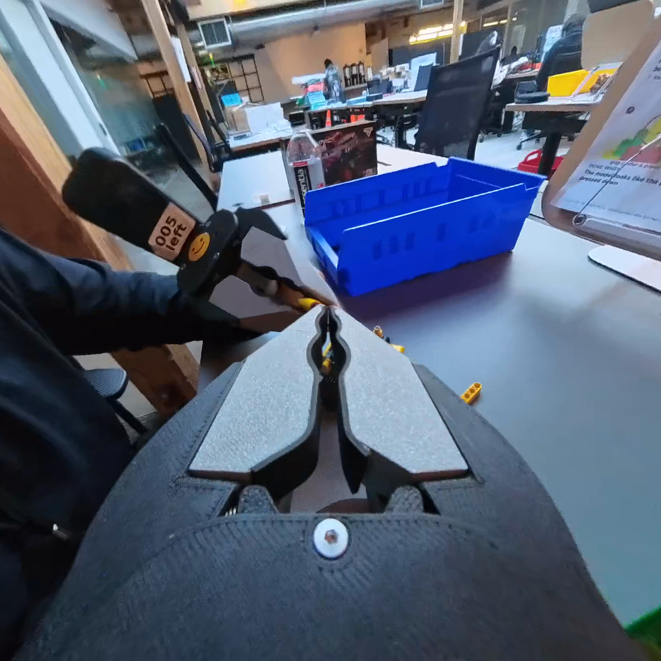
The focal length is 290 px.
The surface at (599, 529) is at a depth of 179 millimeters.
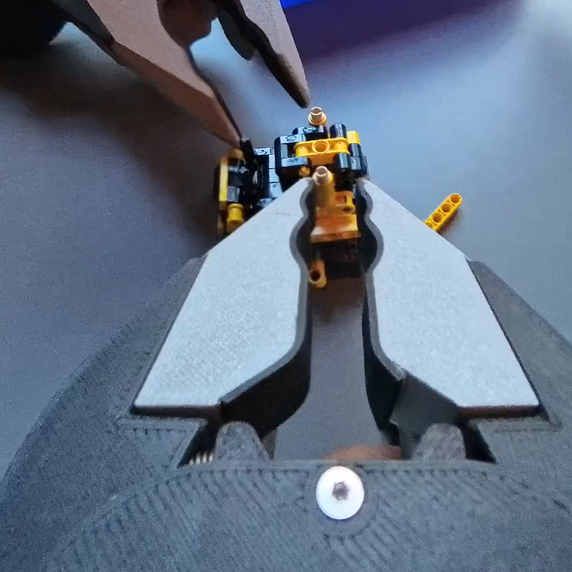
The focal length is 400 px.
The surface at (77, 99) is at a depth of 272 millimeters.
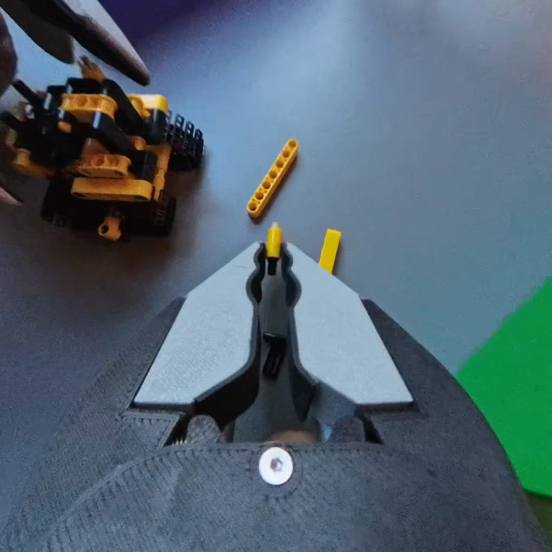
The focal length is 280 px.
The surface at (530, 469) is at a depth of 66 millimeters.
